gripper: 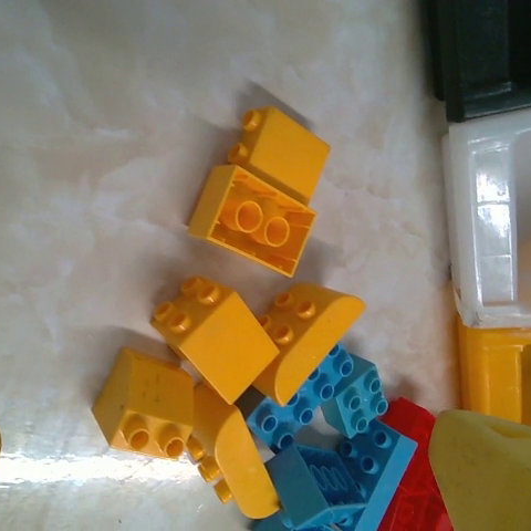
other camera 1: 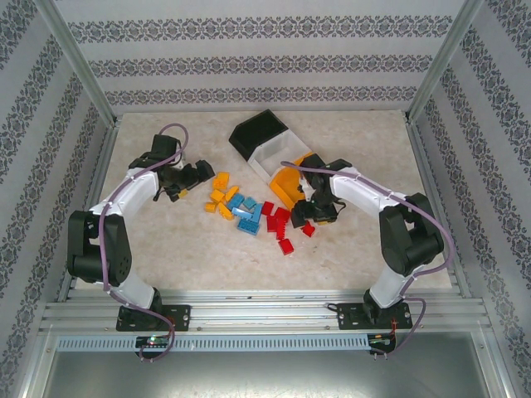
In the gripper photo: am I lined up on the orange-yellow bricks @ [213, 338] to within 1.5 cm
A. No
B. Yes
A. No
